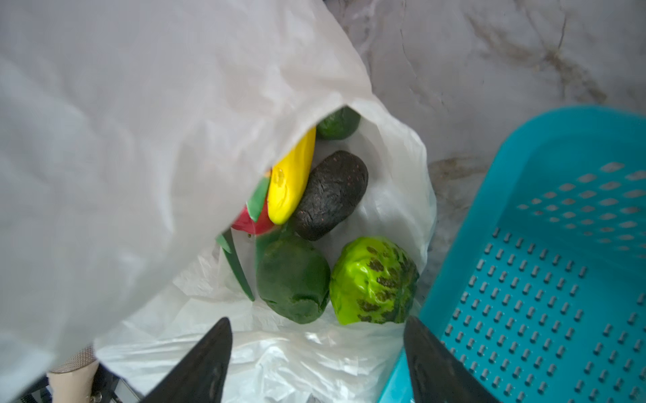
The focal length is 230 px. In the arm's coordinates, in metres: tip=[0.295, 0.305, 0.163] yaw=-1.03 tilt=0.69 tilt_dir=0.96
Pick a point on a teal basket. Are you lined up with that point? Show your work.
Teal basket: at (535, 309)
Going straight down, the gripper lands at: (348, 290)
Gap right in the image ≈ 0.140 m
Gap up in the image ≈ -0.021 m
Image right, in the arm's axes = (cos(yaw), sin(yaw)) = (cos(-1.03), sin(-1.03)) = (0.515, -0.857)
Image up, in the arm's axes = (-sin(yaw), cos(yaw)) = (0.857, 0.515)
Move = gap right × image right + gap up × image up = 0.140 × (0.515, -0.857) + (-0.021) × (0.857, 0.515) = (0.054, -0.131) m
Goal = tip + move = (0.295, 0.305) + (0.054, -0.131) = (0.349, 0.174) m
Distance to move = √(0.054² + (-0.131)²) = 0.142 m
Lined up (within 0.02 m)? 0.142 ≥ 0.02, so no
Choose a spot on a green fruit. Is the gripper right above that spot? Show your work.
Green fruit: at (373, 284)
Going straight down, the gripper lands at: (348, 290)
Gap right in the image ≈ 0.018 m
Gap up in the image ≈ 0.004 m
Image right, in the arm's axes = (cos(yaw), sin(yaw)) = (cos(-1.03), sin(-1.03)) = (0.515, -0.857)
Image up, in the arm's axes = (-sin(yaw), cos(yaw)) = (0.857, 0.515)
Move = gap right × image right + gap up × image up = 0.018 × (0.515, -0.857) + 0.004 × (0.857, 0.515) = (0.013, -0.013) m
Goal = tip + move = (0.295, 0.305) + (0.013, -0.013) = (0.308, 0.292) m
Distance to move = √(0.013² + (-0.013)²) = 0.018 m
Lined up (within 0.02 m)? 0.018 < 0.02, so yes
